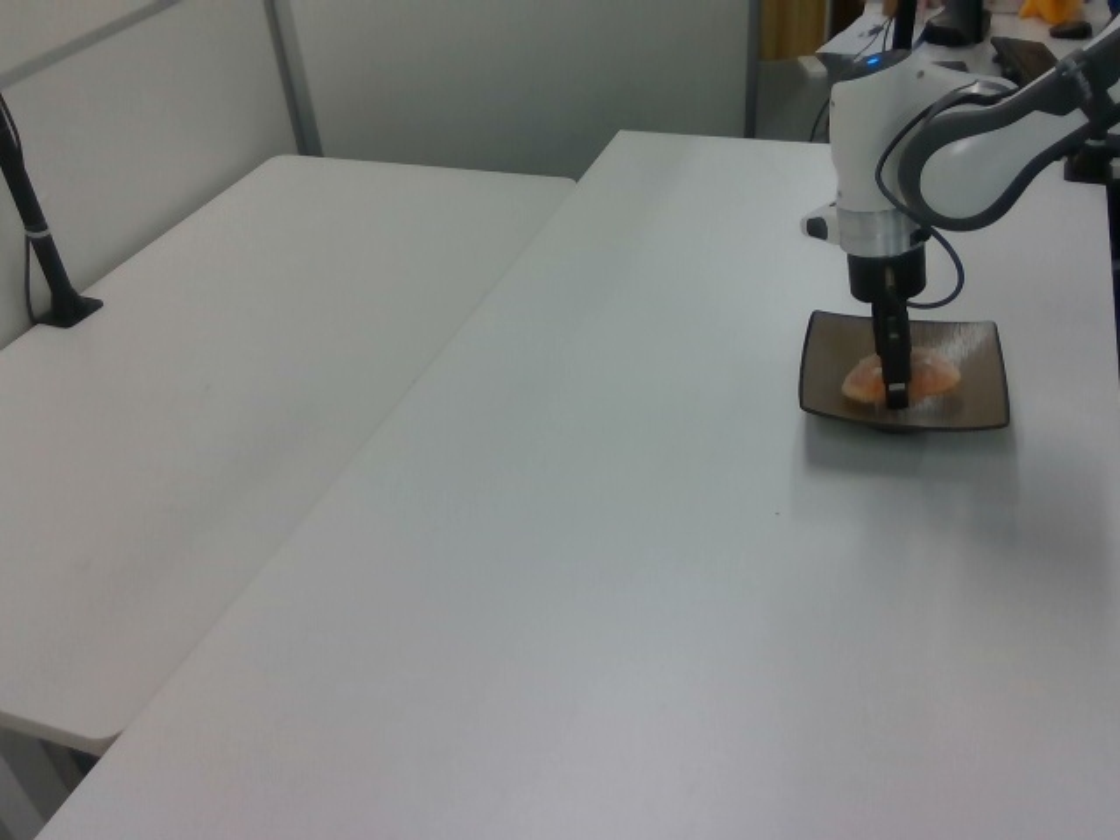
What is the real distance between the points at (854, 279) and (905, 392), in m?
0.136
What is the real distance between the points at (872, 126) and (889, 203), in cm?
7.7
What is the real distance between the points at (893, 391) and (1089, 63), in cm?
38.3
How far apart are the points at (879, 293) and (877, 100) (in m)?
0.195
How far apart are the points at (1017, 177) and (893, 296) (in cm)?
20.7
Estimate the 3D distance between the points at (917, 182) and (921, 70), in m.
0.128
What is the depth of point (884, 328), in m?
1.083
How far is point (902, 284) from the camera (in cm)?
106.1
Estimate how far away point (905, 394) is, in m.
1.123
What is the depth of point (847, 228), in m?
1.050
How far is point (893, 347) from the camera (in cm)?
106.5
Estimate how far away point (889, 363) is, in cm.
107.7
